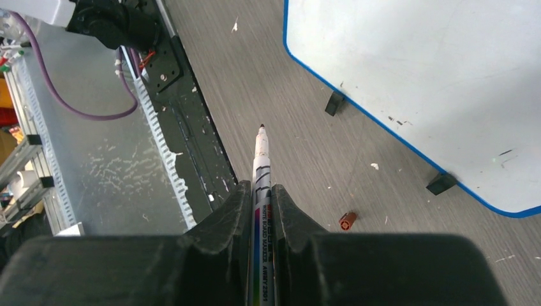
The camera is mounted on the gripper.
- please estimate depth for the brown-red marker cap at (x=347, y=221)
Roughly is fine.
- around 31cm
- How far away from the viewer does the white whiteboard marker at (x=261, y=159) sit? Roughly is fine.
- around 16cm
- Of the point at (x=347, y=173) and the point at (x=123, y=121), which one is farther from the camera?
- the point at (x=123, y=121)
